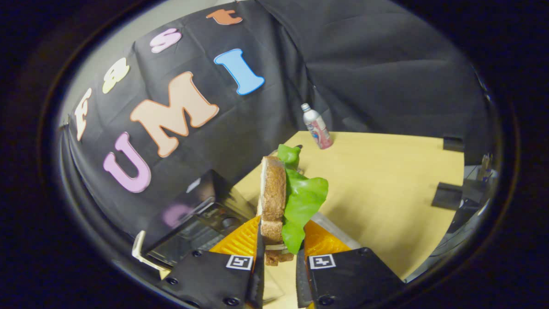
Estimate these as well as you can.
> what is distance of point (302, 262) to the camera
I'd estimate 64 millimeters.
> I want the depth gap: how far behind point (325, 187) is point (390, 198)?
Point (390, 198) is farther by 139 millimeters.
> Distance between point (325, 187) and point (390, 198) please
Close to 263 millimeters.
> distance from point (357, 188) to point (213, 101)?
Approximately 679 millimeters.
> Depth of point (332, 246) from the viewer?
Depth: 76 millimeters.
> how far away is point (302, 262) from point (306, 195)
That's roughly 52 millimeters.
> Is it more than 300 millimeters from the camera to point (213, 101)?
Yes
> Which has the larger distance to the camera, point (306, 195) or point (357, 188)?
Point (357, 188) is farther.
